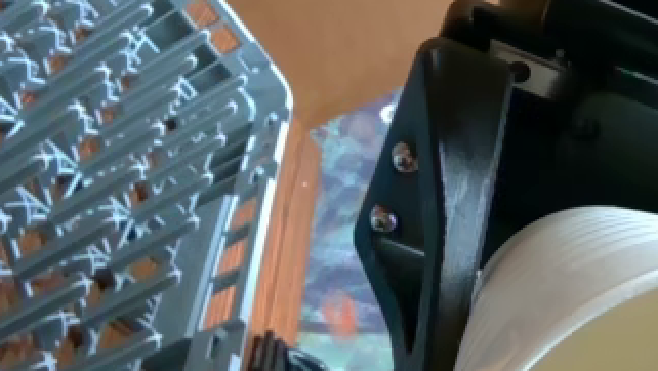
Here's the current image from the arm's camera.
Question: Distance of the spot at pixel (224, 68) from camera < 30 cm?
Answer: no

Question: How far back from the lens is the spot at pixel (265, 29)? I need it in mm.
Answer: The depth is 891 mm.

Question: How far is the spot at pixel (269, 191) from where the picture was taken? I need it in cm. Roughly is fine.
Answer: Roughly 57 cm.

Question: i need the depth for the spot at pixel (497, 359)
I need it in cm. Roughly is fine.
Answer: About 8 cm.

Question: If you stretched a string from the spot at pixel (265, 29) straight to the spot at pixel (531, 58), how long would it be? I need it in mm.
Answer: I get 760 mm.

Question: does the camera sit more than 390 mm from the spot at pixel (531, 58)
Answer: no

